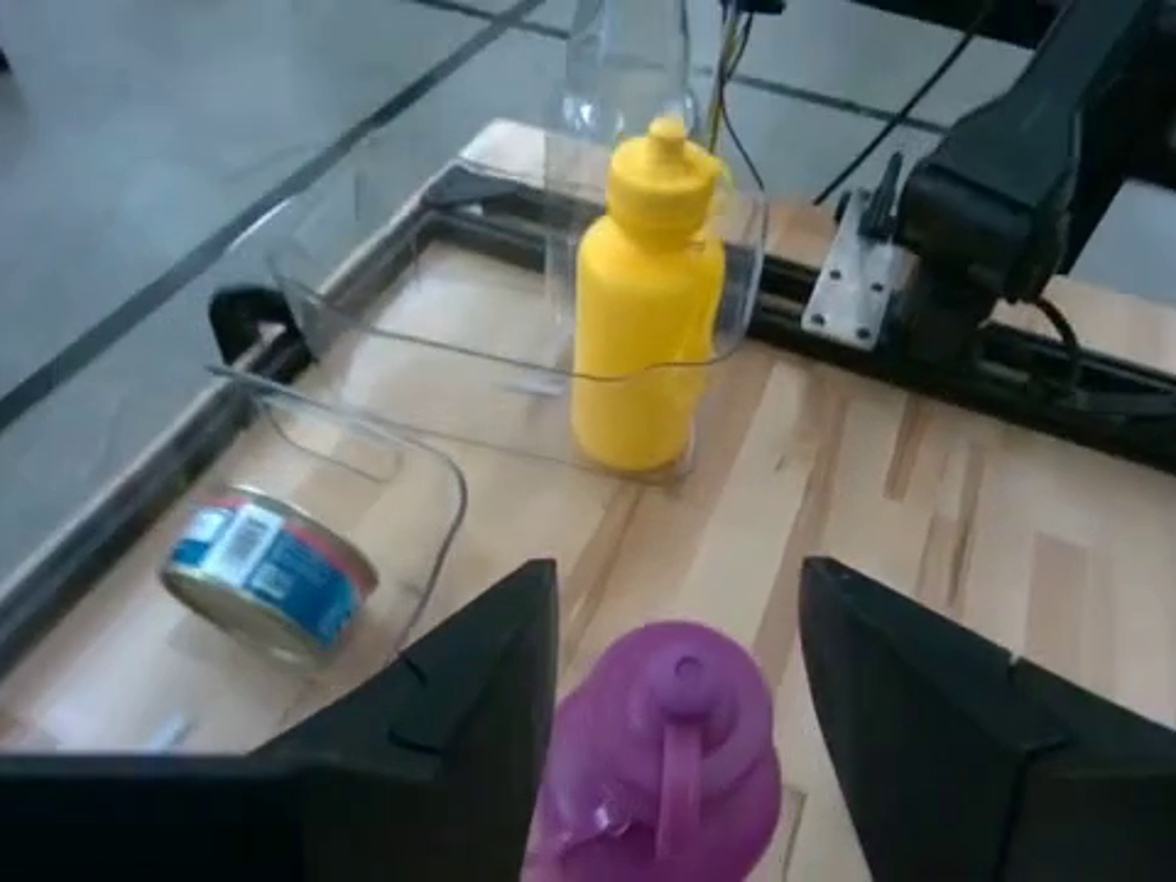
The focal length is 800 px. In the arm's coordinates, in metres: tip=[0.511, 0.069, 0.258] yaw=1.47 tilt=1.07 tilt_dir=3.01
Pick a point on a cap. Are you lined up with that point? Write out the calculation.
Cap: at (674, 667)
Going straight down, the gripper lands at: (629, 823)
Offset right in the picture: about 0.008 m
Offset up in the picture: about 0.026 m
Picture right, in the arm's axes = (cos(yaw), sin(yaw)) = (cos(1.47), sin(1.47)) = (0.101, 0.995)
Picture up, in the arm's axes = (-sin(yaw), cos(yaw)) = (-0.995, 0.101)
Move = offset right * picture right + offset up * picture up = 0.008 * (0.101, 0.995) + 0.026 * (-0.995, 0.101) = (-0.025, 0.011) m
Goal = tip + move = (0.511, 0.069) + (-0.025, 0.011) = (0.486, 0.080) m
Length of the move = sqrt((-0.025)^2 + 0.011^2) = 0.027 m
Lined up (within 0.02 m)? 0.027 >= 0.02, so no
